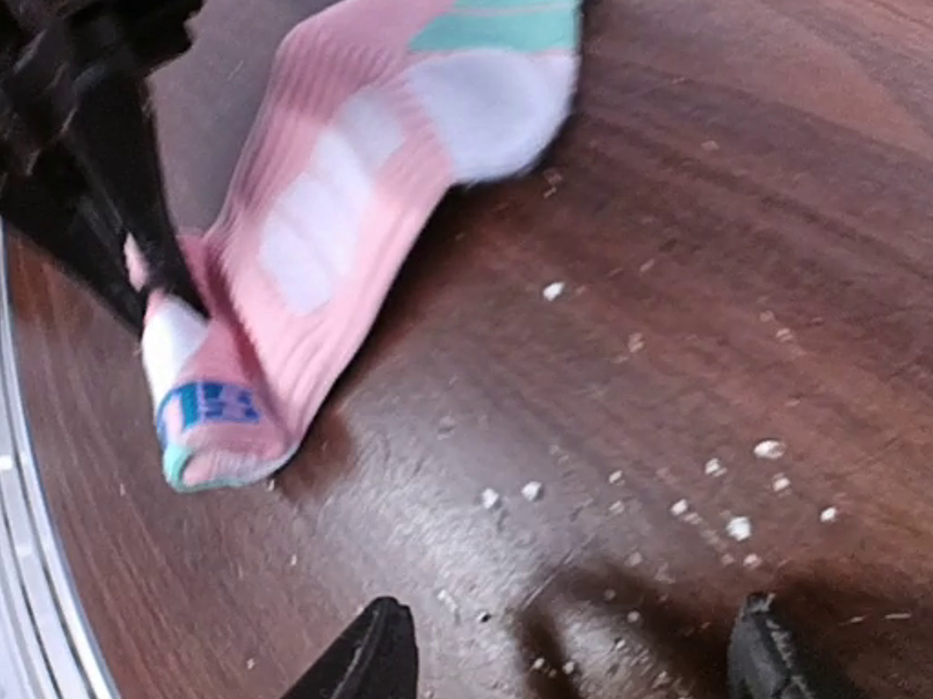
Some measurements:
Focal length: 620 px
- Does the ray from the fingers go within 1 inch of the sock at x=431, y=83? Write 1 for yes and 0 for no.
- 0
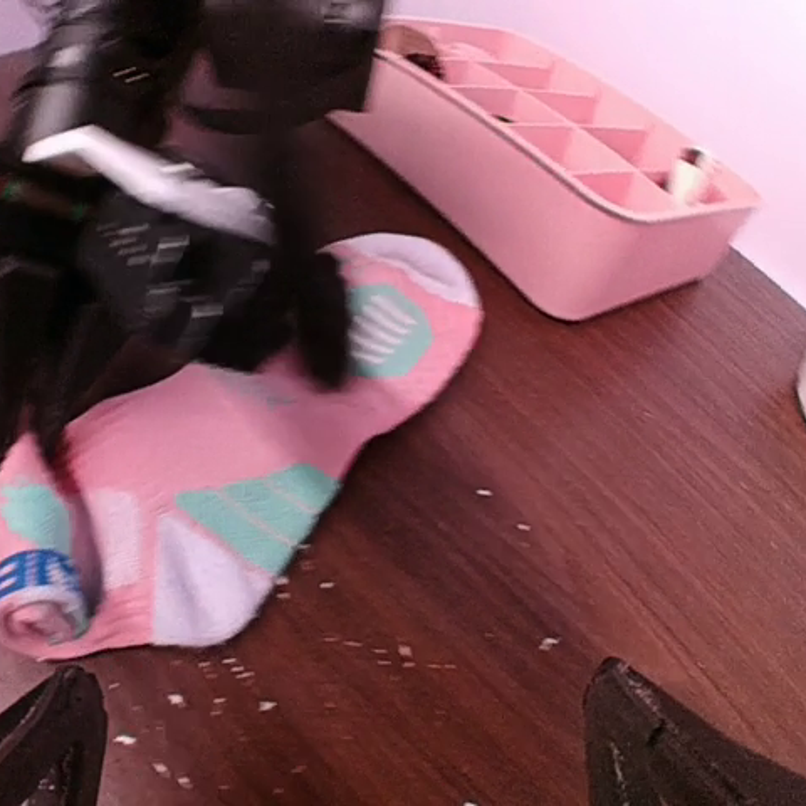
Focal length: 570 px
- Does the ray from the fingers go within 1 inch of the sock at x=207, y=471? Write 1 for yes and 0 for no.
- 0
